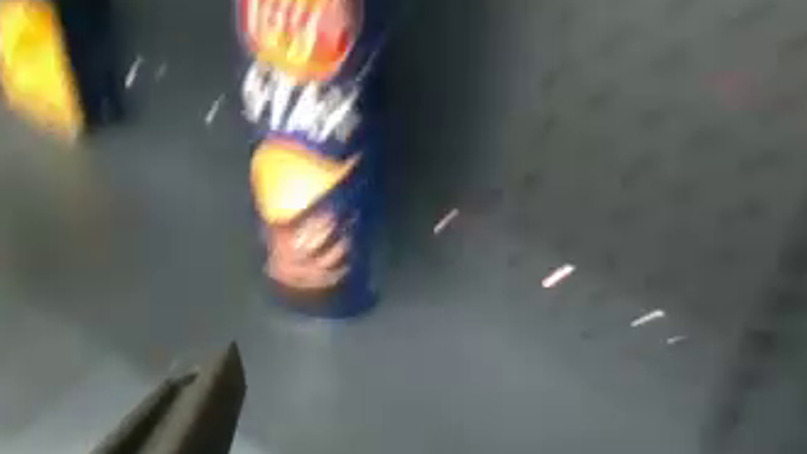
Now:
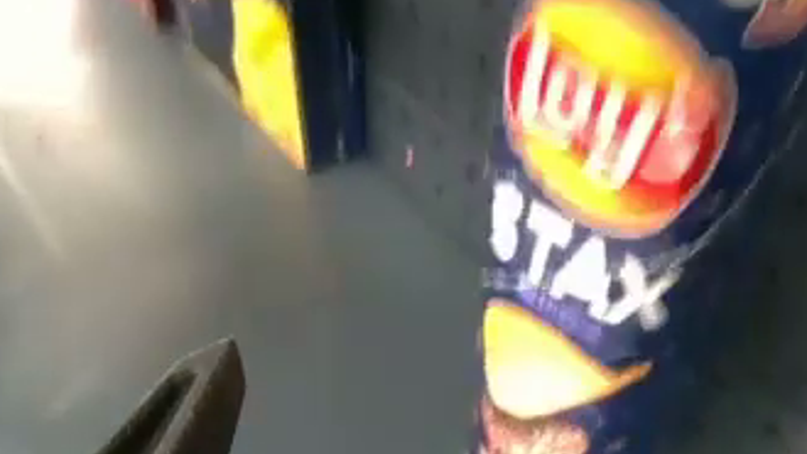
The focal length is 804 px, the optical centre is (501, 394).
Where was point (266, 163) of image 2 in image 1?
[39, 146]
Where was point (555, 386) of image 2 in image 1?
[305, 189]
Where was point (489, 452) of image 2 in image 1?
[272, 261]
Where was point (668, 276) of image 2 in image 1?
[354, 91]
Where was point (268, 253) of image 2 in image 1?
[70, 196]
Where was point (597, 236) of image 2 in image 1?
[305, 87]
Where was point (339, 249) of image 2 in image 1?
[126, 186]
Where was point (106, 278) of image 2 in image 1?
out of view
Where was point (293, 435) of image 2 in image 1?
[133, 298]
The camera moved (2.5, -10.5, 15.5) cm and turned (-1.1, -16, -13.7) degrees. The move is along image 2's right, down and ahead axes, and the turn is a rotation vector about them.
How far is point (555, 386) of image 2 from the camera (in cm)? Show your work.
Match in image 1: (305, 189)
Lens distortion: small
Without the rotation = (305, 189) rotated by (1.1, 16, 13.7) degrees = (586, 163)
Disparity in y = 163 − 386 = -223 px
Pixels from centre = 163 − 394 = -231 px
Depth = (focal length × move down − pixels from centre × move ahead) ÷ disparity = (804 × (-10.5) − (-231) × 15.5) ÷ (-223) = (-8442 − (-3580.5)) ÷ (-223) = -4861.5 ÷ (-223) = 21.8 cm
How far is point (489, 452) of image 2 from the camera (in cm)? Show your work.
Match in image 1: (272, 261)
Lens distortion: small
Without the rotation = (272, 261) rotated by (1.1, 16, 13.7) degrees = (538, 227)
Disparity in y = 227 − 452 = -225 px
Pixels from centre = 227 − 394 = -167 px
Depth = (focal length × move down − pixels from centre × move ahead) ÷ disparity = (804 × (-10.5) − (-167) × 15.5) ÷ (-225) = (-8442 − (-2588.5)) ÷ (-225) = -5853.5 ÷ (-225) = 26.0 cm
